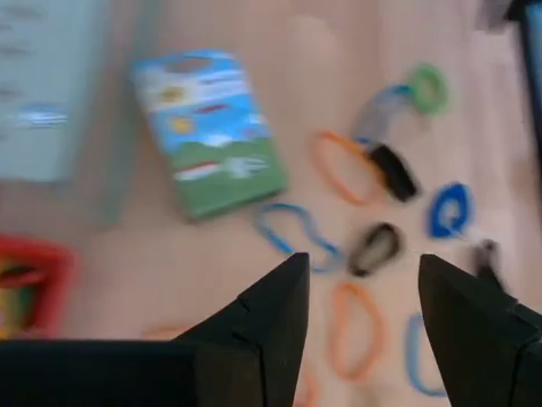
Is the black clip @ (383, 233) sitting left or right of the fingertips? Right.
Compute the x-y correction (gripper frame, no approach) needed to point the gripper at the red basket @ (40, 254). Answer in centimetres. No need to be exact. 16 centimetres to the left, then 3 centimetres down.
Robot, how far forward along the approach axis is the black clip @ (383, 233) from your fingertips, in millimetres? 187 millimetres.
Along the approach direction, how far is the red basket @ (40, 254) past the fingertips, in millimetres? 70 millimetres.
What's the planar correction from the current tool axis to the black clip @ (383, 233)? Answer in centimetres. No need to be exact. 4 centimetres to the right, then 7 centimetres down.
